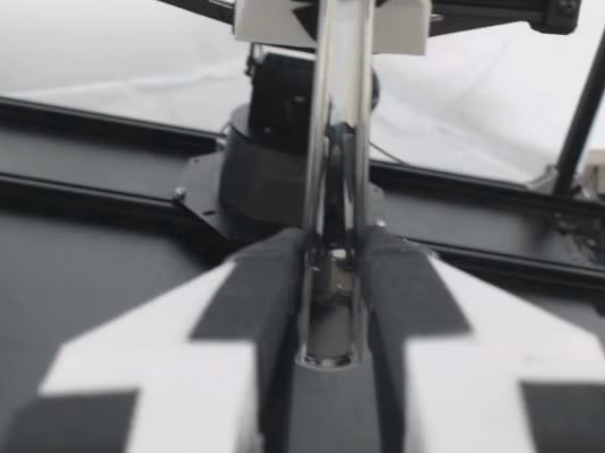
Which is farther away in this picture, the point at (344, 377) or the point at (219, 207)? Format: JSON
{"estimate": "point at (219, 207)"}

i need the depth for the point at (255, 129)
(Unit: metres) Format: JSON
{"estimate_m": 0.65}

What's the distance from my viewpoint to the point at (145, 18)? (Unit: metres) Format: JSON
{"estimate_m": 0.90}

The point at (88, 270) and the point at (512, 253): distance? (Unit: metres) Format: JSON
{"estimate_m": 0.38}

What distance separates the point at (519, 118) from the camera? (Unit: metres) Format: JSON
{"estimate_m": 0.90}

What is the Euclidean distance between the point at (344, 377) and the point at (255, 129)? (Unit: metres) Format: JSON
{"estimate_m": 0.24}

